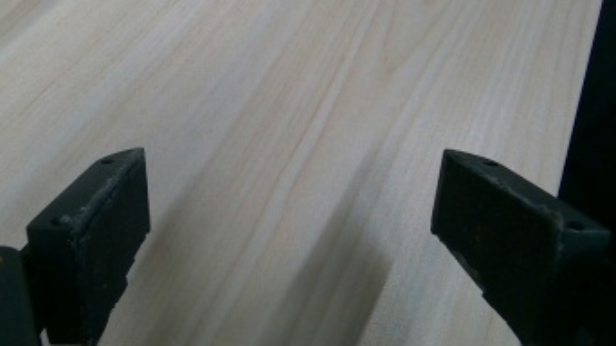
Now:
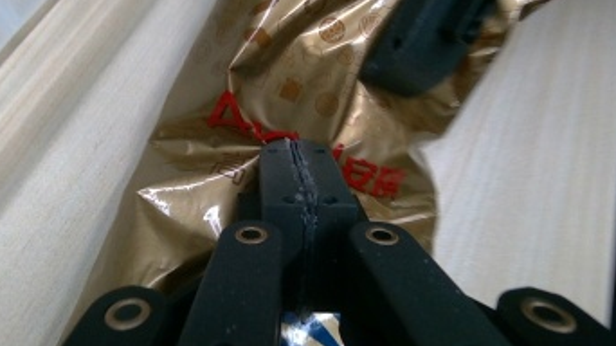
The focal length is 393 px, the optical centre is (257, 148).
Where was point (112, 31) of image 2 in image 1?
out of view
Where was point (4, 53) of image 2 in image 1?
out of view
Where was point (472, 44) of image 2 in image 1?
out of view
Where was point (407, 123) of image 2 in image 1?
out of view
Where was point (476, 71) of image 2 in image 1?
out of view
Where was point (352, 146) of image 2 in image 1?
out of view
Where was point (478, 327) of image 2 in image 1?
on the gripper
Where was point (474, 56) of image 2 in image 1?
out of view
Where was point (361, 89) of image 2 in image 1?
out of view
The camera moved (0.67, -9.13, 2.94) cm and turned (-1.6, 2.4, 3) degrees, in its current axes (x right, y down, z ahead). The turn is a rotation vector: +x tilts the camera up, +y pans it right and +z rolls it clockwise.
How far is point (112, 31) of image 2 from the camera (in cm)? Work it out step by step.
Same point in image 1: out of view, so can't triangulate
Estimated depth ≈ 13.9 cm
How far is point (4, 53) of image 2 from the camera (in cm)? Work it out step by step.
Same point in image 1: out of view, so can't triangulate
Estimated depth ≈ 13.1 cm
